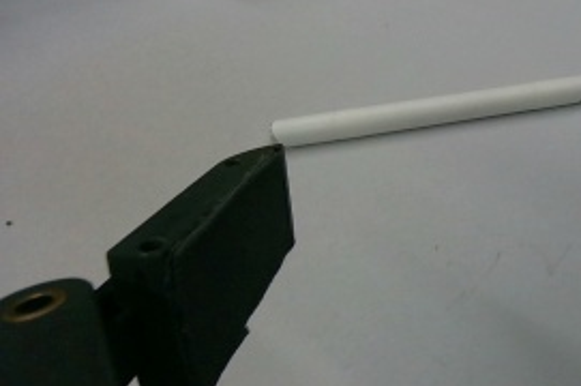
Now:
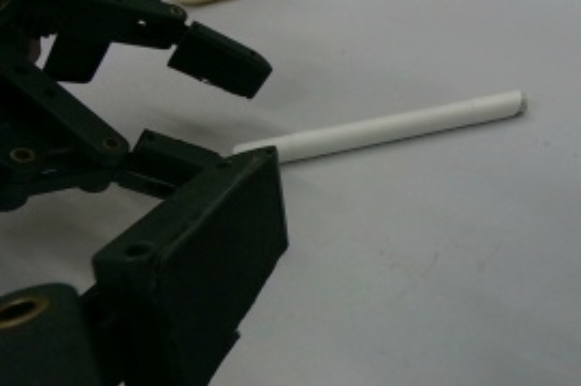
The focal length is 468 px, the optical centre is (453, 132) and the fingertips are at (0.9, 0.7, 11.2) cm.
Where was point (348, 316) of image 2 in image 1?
[401, 318]
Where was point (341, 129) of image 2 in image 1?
[390, 109]
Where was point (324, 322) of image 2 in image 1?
[375, 324]
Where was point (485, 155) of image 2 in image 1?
[549, 144]
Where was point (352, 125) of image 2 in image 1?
[401, 105]
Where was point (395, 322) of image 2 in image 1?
[454, 328]
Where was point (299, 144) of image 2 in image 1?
[342, 123]
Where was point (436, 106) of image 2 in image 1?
[494, 87]
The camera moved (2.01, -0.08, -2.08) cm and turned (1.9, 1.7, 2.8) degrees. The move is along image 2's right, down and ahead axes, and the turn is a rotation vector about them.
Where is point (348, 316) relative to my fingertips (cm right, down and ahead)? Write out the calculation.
Match in image 1: (401, 318)
Lens distortion: small
Without the rotation = (401, 318) rotated by (-1.9, -1.7, -2.8) degrees = (396, 340)
Parallax in x = 396 - 348 = 48 px
Pixels from centre = 396 - 453 = -57 px
Depth = (focal length * move right - pixels from centre * move ahead) / parallax = (468 * 2.01 - (-57) * (-2.08)) / 48 = (940.68 - 118.56) / 48 = 822.12 / 48 = 17.1 cm
Right of the camera = (x - centre x) * depth / focal length = (348 - 453) * 17.1 / 468 = -3.8 cm
Down from the camera = (y - centre y) * depth / focal length = (316 - 132) * 17.1 / 468 = 6.7 cm
From the fingertips = (right, down, depth) - fingertips = (-3.8, 6.7, 17.1) - (0.9, 0.7, 11.2) = (-4.7, 6.0, 5.9) cm
Between the fingers? no
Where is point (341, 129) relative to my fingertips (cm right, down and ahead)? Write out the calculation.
Match in image 1: (390, 109)
Lens distortion: small
Without the rotation = (390, 109) rotated by (-1.9, -1.7, -2.8) degrees = (375, 128)
Parallax in x = 375 - 341 = 34 px
Pixels from centre = 375 - 453 = -78 px
Depth = (focal length * move right - pixels from centre * move ahead) / parallax = (468 * 2.01 - (-78) * (-2.08)) / 34 = (940.68 - 162.24) / 34 = 778.44 / 34 = 22.9 cm
Right of the camera = (x - centre x) * depth / focal length = (341 - 453) * 22.9 / 468 = -5.5 cm
Down from the camera = (y - centre y) * depth / focal length = (129 - 132) * 22.9 / 468 = -0.1 cm
From the fingertips = (right, down, depth) - fingertips = (-5.5, -0.1, 22.9) - (0.9, 0.7, 11.2) = (-6.4, -0.8, 11.7) cm
Between the fingers? no
